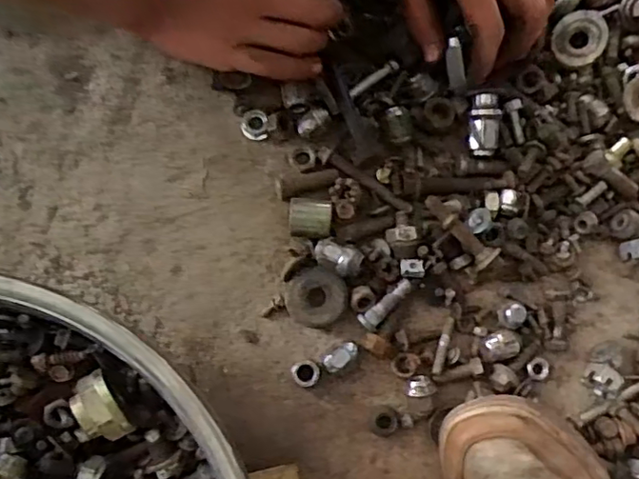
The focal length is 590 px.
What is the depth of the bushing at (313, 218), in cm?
41.7
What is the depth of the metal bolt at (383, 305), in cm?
42.6
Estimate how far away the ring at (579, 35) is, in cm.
43.3
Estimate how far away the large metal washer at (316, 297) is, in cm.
42.5
